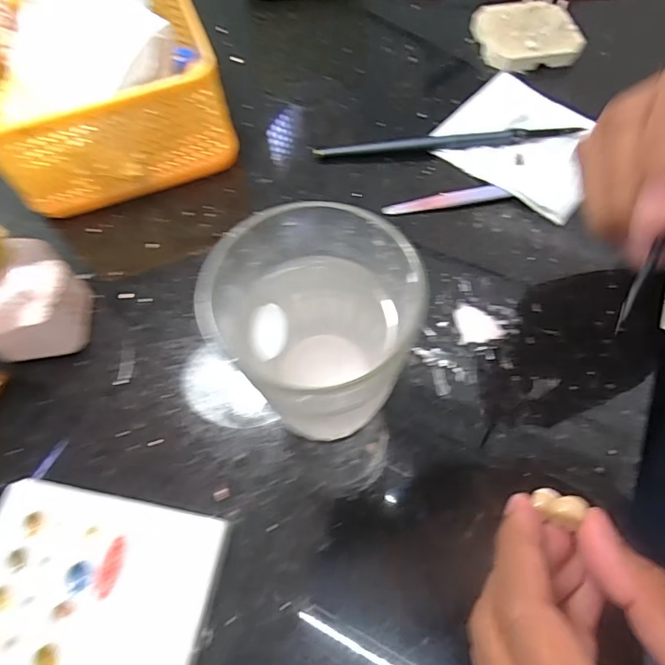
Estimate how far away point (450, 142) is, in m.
0.285
